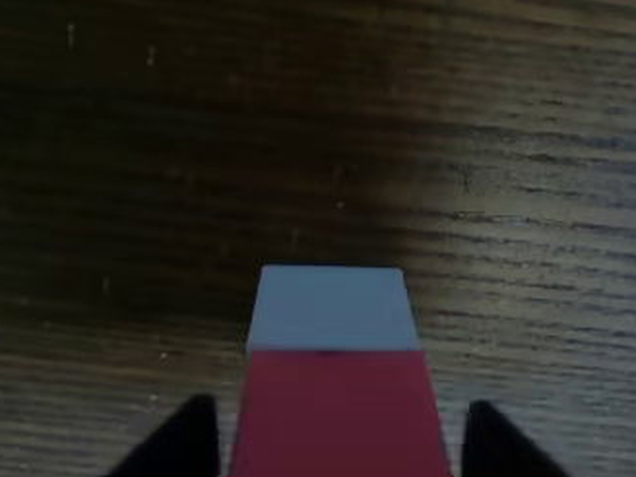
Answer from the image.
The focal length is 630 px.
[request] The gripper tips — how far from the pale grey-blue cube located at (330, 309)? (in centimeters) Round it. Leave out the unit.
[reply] 2
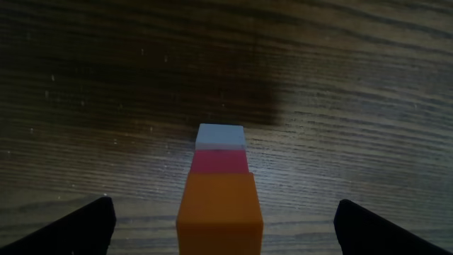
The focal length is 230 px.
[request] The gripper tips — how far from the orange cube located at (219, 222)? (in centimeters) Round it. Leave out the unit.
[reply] 3
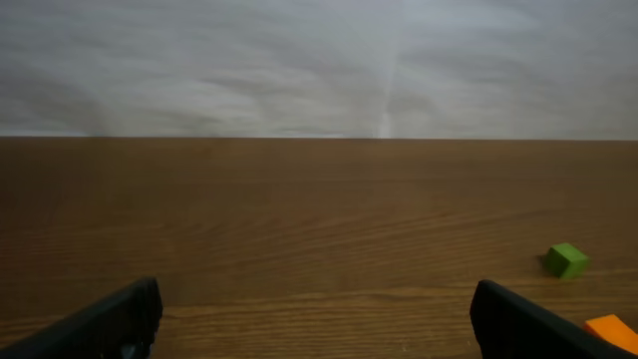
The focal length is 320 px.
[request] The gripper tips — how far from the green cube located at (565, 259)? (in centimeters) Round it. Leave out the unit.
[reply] 38
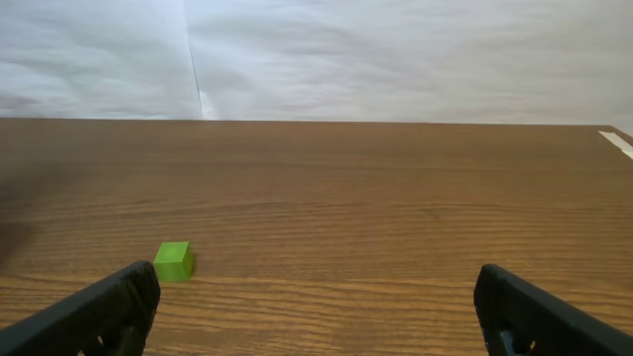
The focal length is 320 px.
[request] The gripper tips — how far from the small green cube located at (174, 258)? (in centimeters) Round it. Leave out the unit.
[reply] 24
